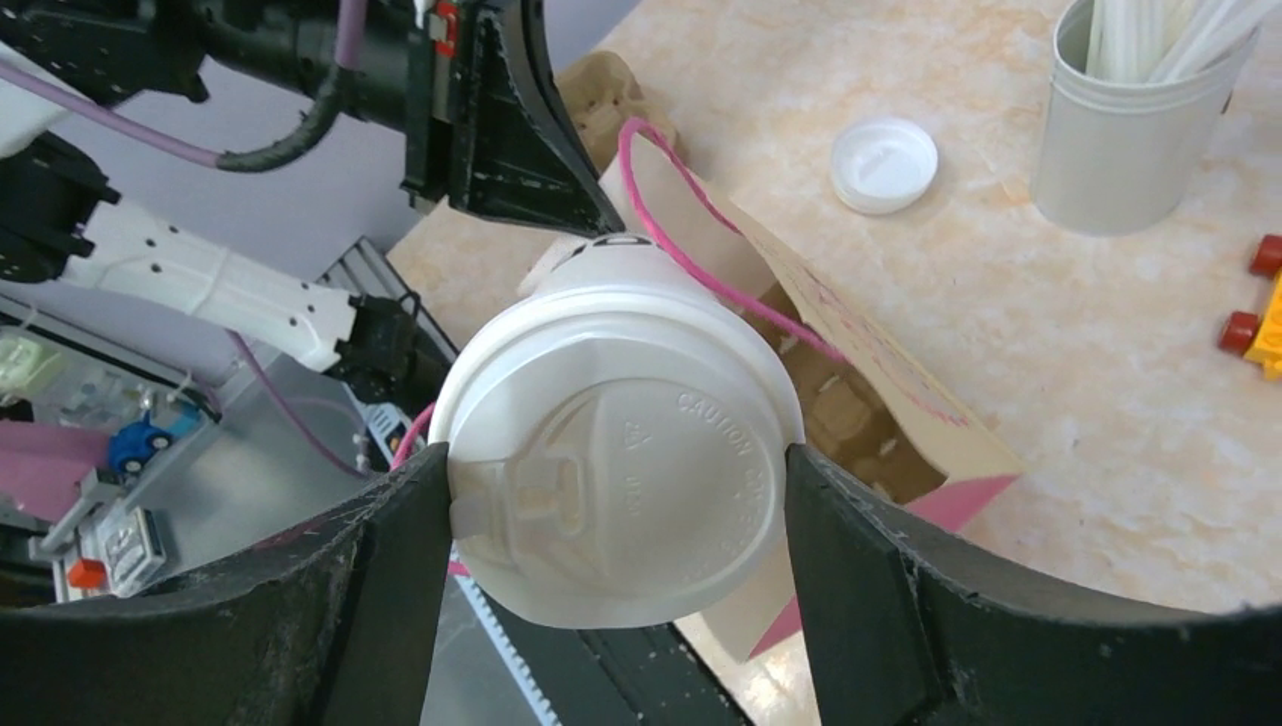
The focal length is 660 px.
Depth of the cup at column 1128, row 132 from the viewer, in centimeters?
approximately 41.9 centimeters
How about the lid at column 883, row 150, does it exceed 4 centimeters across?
yes
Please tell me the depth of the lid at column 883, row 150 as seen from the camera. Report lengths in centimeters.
approximately 59.5 centimeters
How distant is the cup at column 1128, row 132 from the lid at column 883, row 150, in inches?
approximately 8.1 inches
